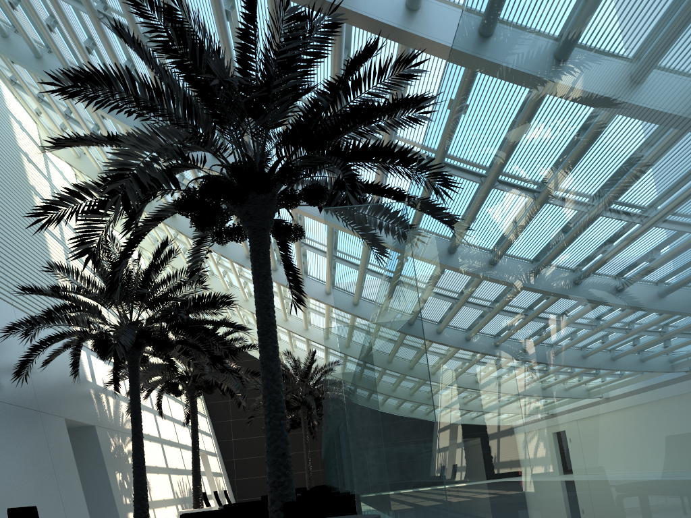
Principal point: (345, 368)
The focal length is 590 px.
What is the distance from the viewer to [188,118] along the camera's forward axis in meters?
6.47

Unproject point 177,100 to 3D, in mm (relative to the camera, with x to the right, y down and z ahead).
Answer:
(-1788, -2851, 6249)

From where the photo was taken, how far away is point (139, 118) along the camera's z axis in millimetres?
13391

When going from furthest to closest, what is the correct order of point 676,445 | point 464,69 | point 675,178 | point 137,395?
point 137,395 > point 464,69 > point 676,445 > point 675,178

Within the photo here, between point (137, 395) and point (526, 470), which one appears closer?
point (526, 470)

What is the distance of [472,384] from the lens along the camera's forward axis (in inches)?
99.3

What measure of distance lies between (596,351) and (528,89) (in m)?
0.78

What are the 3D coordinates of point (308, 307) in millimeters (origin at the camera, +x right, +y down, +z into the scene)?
(-1392, -2292, 22261)

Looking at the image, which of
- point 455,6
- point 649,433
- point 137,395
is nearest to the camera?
point 649,433

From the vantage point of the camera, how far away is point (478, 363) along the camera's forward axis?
7.84ft

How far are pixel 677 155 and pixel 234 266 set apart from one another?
21.0 meters

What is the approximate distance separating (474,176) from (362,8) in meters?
6.15

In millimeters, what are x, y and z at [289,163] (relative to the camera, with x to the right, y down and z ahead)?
(-637, -2317, 6649)

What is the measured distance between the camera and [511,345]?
198 cm

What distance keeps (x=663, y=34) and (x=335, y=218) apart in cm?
262

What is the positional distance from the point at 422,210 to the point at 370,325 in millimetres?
715

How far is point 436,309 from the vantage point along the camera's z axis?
3.06 m

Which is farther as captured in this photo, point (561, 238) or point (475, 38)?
point (475, 38)

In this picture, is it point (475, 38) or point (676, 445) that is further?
point (475, 38)

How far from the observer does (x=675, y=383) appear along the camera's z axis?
111cm

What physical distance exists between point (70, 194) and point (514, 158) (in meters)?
6.70

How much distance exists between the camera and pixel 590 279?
4.58 feet

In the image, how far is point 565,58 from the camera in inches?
55.5
